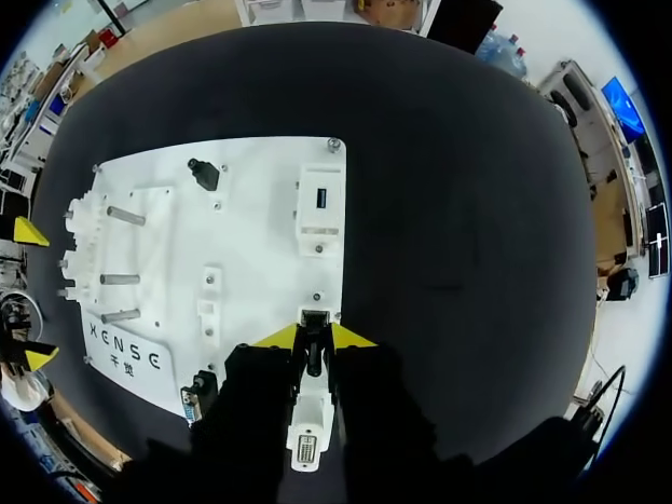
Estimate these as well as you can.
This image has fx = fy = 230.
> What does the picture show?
A gripper with yellow-tipped fingers holds a black connector over a white XENSE board with sockets and metal pegs, on a dark tabletop in a cluttered workspace.
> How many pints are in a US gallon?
8 pints
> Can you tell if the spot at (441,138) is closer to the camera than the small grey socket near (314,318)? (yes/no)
no
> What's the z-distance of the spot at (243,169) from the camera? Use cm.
15.5
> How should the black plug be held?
Gently by its body, kept straight
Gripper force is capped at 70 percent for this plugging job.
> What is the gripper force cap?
70 percent
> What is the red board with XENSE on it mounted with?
The XENSE board is white, not red; screws are visible on it
